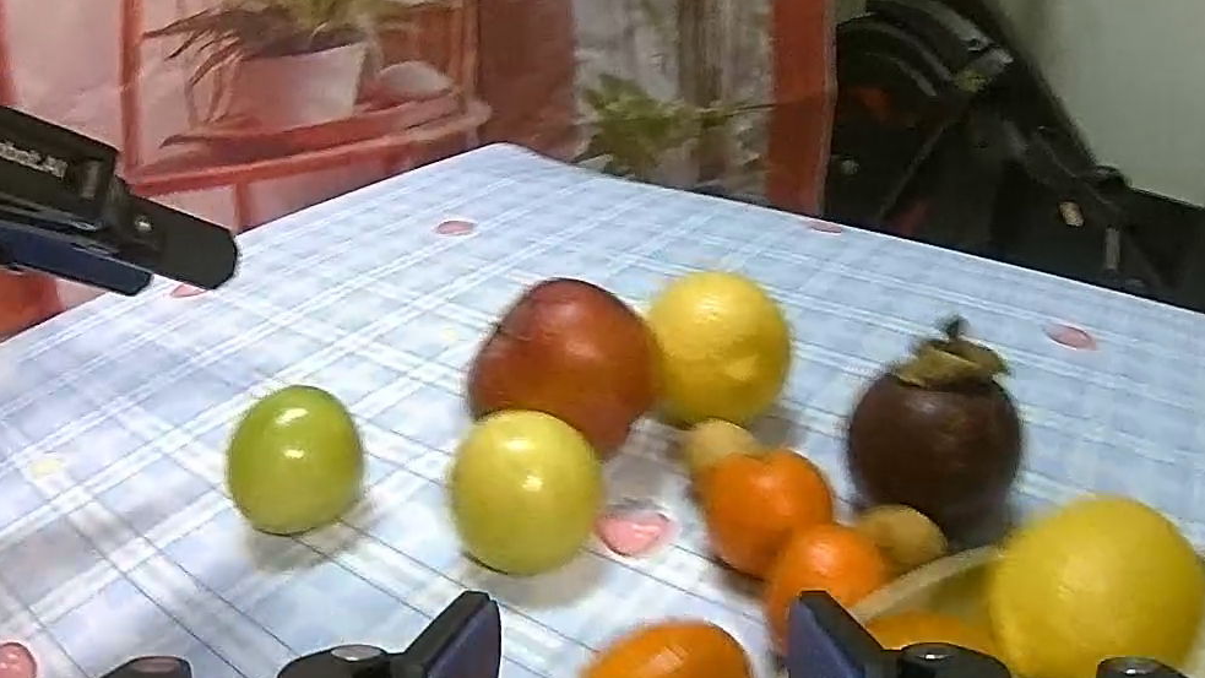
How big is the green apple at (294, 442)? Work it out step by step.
True span ≈ 4.4 cm
Edge pixels: (294, 386), (294, 536)
Apparent span = 536 - 386 = 150 px
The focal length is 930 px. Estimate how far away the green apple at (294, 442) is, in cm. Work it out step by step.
Depth = focal length × true span / apparent span = 930 × 4.4 / 150 = 27.3 cm
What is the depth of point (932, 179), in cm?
115.2
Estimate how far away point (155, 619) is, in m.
0.24
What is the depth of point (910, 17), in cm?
110.6
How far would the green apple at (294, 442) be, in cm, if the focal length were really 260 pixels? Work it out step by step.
Depth = focal length × true span / apparent span = 260 × 4.4 / 150 = 7.6 cm
